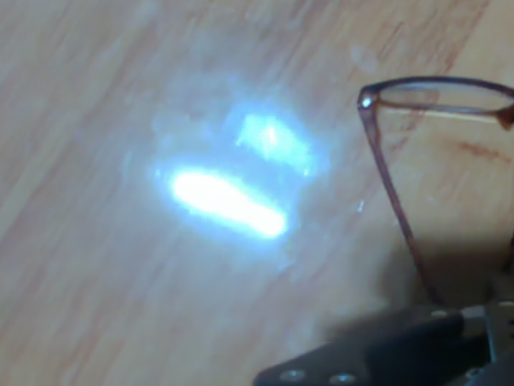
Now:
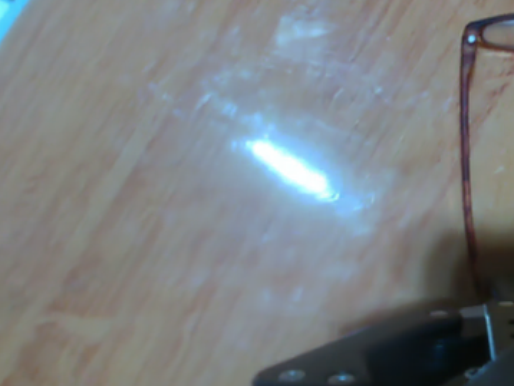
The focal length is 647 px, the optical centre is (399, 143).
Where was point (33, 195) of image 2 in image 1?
out of view
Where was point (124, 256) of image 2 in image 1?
[3, 311]
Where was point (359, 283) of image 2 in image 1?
[250, 340]
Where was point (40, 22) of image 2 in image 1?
out of view
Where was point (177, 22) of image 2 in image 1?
[69, 70]
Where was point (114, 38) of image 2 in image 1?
[2, 85]
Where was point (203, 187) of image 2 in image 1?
[89, 240]
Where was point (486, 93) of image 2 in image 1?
[384, 148]
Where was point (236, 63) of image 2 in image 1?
[129, 113]
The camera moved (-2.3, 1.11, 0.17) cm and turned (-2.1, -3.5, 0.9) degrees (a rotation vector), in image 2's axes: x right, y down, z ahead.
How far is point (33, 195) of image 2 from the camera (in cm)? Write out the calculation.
Match in image 1: out of view, so can't triangulate
Depth: about 23.0 cm
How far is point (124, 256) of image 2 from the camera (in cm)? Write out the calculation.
Match in image 1: (3, 311)
Lens distortion: small
With the camera's turn undone = (3, 311) rotated by (2.1, 3.5, -0.9) degrees = (61, 286)
Disparity in x = 61 - 124 = -63 px
Pixels from centre = 61 - 399 = -338 px
Depth = (focal length * move right - pixels from centre * move ahead) / disparity = (647 * (-2.3) - (-338) * 0.17) / (-63) = (-1488.1 - (-57.46)) / (-63) = -1430.64 / (-63) = 22.7 cm
